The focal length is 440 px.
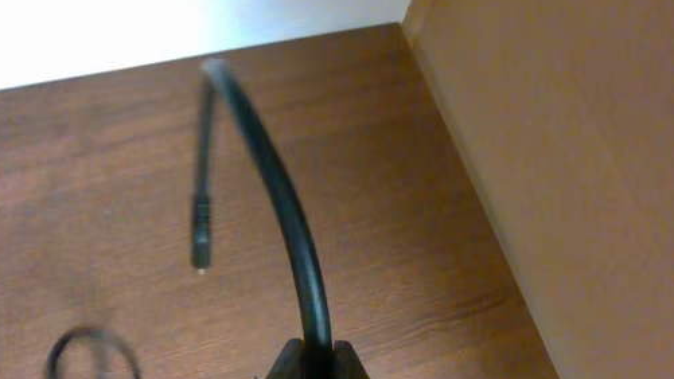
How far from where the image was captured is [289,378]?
0.07m

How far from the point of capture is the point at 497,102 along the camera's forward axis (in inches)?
19.87

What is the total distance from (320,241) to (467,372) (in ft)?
0.72

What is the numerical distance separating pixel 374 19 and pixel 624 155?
391 millimetres

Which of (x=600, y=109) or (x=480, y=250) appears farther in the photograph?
(x=480, y=250)

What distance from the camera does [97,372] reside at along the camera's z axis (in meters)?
0.41

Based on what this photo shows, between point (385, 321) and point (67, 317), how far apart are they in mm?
333

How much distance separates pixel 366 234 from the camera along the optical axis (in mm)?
521

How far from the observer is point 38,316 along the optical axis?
42.5 cm

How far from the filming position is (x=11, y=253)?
1.452 feet

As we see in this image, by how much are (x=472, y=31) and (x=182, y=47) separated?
356 mm

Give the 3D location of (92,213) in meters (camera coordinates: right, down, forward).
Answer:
(-0.272, 0.026, 0.473)

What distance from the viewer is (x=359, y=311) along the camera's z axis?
0.48 m

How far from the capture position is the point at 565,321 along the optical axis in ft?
1.56

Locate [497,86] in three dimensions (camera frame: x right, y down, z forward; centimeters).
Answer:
(17.9, -11.5, 49.9)

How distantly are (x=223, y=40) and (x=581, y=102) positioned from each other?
0.42 metres

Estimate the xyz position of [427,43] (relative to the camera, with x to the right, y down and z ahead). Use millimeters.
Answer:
(124, -201, 613)

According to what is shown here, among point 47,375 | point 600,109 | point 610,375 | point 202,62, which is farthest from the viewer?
point 202,62

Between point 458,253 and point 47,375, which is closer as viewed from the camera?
point 47,375

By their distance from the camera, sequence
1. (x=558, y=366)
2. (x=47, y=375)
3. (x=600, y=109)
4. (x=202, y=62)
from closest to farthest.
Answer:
(x=600, y=109) < (x=47, y=375) < (x=558, y=366) < (x=202, y=62)

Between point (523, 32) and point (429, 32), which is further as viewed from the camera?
point (429, 32)

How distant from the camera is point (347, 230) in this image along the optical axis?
519mm

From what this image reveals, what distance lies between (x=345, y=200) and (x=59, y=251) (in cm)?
32.0
